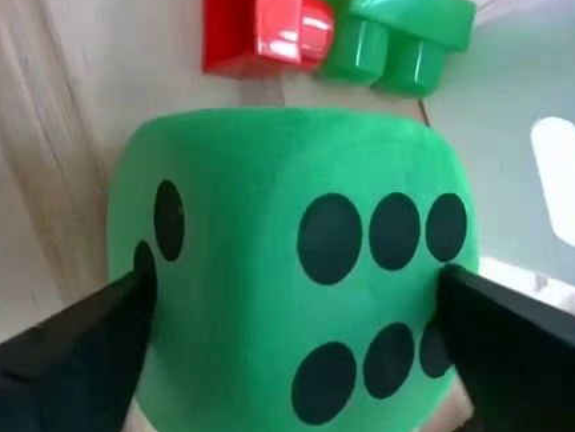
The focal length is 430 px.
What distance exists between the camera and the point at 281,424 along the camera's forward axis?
82mm

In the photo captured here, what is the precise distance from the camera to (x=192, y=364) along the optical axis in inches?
3.27

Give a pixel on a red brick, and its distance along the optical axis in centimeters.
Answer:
(264, 27), 12.7 centimeters

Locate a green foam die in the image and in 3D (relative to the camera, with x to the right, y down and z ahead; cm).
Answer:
(290,234), at (0.0, 0.3, 7.7)

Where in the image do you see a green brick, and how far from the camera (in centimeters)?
(397,27), 15.7 centimeters

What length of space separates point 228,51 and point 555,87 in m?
0.114

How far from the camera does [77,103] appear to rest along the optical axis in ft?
0.428

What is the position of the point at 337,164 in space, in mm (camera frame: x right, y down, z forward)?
(9, -10, 81)

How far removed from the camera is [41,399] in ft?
0.194

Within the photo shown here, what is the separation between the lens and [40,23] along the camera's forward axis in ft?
0.402

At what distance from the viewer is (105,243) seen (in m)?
0.139

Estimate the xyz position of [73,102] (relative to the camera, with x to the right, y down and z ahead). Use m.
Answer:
(-0.066, -0.035, 0.130)

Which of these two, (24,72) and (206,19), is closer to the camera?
(24,72)

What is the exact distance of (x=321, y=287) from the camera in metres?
0.082

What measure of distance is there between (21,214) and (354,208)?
0.332 ft

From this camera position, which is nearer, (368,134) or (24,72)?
(368,134)

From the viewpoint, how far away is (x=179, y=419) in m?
0.088

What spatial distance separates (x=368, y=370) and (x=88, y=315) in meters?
0.057

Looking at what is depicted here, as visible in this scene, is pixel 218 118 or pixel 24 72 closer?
pixel 218 118
